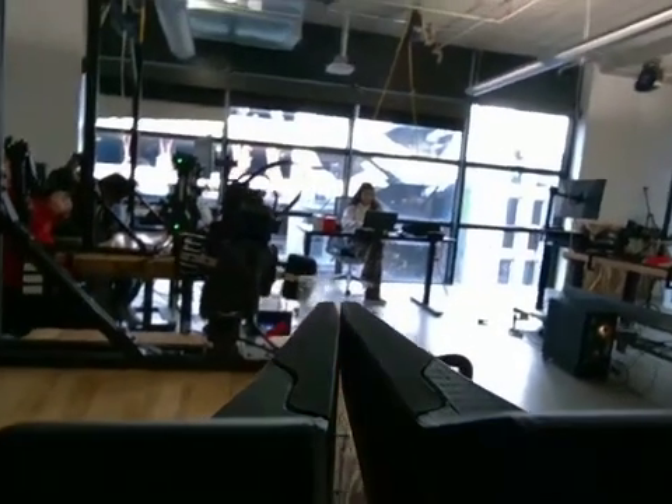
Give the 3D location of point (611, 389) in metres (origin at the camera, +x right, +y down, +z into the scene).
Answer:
(1.727, 0.868, 2.988)

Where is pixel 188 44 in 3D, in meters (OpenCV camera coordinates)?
(-1.325, -1.865, 3.961)

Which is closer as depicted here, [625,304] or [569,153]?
[625,304]

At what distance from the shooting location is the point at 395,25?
4.467 m

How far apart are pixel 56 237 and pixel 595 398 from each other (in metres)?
3.008

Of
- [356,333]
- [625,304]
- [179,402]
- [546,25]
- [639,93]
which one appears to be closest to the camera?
[356,333]

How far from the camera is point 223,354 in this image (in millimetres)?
731

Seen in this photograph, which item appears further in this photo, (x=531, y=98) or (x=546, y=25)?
(x=531, y=98)

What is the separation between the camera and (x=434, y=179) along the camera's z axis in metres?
4.926

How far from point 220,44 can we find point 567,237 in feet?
11.817

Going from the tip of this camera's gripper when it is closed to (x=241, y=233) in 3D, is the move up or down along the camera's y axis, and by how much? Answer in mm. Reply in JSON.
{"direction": "up", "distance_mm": 43}

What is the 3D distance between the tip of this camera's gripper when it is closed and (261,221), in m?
0.525

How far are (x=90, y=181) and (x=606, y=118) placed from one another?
16.952 ft

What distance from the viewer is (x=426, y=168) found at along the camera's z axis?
16.050 ft

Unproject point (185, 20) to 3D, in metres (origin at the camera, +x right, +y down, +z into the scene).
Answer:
(-1.258, -1.937, 3.683)

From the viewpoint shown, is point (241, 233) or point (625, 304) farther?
point (625, 304)

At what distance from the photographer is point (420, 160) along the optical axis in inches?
191.34

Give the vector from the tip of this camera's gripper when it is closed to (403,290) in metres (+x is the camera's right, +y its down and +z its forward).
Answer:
(0.673, 0.368, 4.557)

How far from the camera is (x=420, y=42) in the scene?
4715 mm

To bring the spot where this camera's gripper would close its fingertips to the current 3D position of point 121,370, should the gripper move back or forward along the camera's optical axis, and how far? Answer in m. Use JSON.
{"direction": "forward", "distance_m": 0.568}

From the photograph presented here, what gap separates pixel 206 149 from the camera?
4357mm

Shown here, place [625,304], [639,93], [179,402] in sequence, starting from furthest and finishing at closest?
1. [639,93]
2. [625,304]
3. [179,402]

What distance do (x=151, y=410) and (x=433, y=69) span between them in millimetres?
4850

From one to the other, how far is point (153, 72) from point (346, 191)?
219.6 centimetres

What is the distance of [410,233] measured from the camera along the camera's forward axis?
14.968 feet

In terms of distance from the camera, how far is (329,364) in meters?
0.073

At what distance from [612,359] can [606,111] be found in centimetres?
299.0
